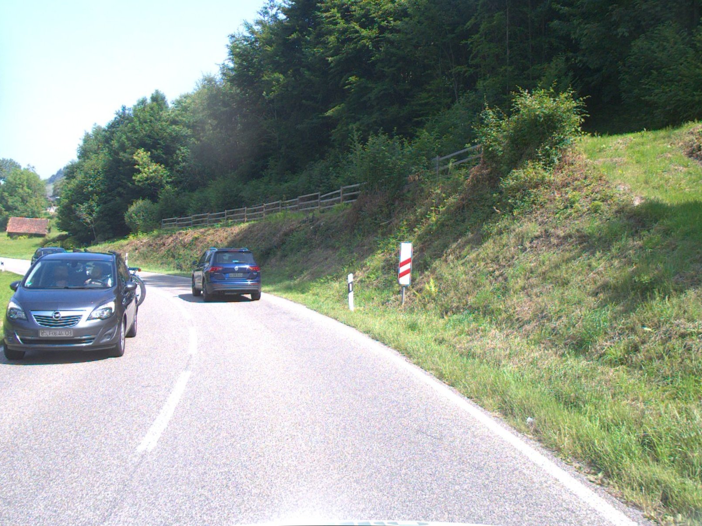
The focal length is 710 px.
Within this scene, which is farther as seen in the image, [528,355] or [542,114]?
[542,114]

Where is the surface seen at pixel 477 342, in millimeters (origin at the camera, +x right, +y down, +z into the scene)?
(1740, 1044, 9824)

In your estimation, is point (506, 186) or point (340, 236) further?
point (340, 236)

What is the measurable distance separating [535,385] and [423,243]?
1324 centimetres

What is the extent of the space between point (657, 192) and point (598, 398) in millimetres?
7026

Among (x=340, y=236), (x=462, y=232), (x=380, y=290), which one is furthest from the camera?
(x=340, y=236)

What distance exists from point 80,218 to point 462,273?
69542 millimetres

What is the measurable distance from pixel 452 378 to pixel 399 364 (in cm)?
116

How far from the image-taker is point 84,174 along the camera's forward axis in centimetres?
7501

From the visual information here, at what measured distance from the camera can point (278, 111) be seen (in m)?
58.0

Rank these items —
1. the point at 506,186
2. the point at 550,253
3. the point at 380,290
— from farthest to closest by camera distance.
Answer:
the point at 380,290, the point at 506,186, the point at 550,253

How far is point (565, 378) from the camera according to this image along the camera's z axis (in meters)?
7.13

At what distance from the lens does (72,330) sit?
1083 centimetres

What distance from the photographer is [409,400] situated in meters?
7.75

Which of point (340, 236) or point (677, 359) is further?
point (340, 236)

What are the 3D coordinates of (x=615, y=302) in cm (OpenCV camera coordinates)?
(317, 45, 857)

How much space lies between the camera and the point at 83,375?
9.30 metres

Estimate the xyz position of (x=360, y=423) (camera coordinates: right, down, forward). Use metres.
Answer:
(0.09, 1.42, 6.59)

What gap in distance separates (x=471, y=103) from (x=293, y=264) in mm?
11017

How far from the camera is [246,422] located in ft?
22.0

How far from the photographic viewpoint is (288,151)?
175 ft

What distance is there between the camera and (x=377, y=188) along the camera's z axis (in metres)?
28.3

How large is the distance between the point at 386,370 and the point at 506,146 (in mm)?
11157
